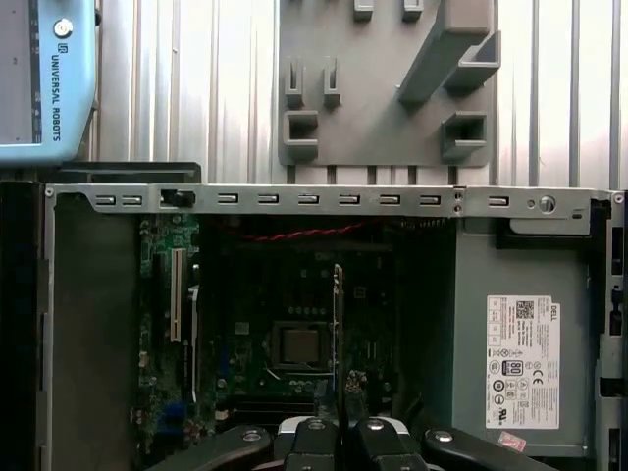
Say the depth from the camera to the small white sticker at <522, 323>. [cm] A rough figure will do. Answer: The depth is 22 cm.
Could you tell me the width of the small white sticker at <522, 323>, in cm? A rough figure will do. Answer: The small white sticker at <522, 323>: about 4 cm.
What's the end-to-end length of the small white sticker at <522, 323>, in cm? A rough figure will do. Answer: Somewhere around 8 cm.
